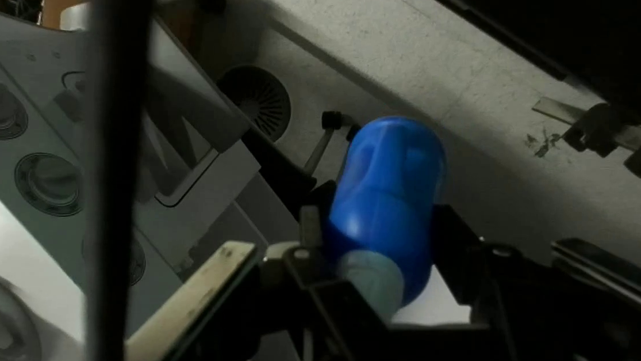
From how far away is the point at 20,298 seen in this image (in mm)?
309

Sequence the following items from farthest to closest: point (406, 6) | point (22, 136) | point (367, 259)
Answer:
point (406, 6) > point (22, 136) > point (367, 259)

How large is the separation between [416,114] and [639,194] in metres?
0.590

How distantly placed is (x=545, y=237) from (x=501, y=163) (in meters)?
0.248

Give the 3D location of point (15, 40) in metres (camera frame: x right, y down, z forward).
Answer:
(-0.278, -0.128, 0.379)

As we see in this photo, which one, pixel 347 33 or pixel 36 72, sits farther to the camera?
pixel 347 33

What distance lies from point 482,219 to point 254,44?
78.1 centimetres

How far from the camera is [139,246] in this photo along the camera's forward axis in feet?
1.217

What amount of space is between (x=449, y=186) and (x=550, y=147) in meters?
0.260

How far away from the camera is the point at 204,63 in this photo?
3.856 ft

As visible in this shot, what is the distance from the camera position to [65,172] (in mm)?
335

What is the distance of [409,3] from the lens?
3.398 feet

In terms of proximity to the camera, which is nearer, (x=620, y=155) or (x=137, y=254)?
(x=137, y=254)

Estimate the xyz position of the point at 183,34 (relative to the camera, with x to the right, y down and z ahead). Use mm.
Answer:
(-350, -370, 1072)

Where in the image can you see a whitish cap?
[372,275]

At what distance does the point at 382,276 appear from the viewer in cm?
13.5

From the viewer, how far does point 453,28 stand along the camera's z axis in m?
1.037

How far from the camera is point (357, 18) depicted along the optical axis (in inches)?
42.02
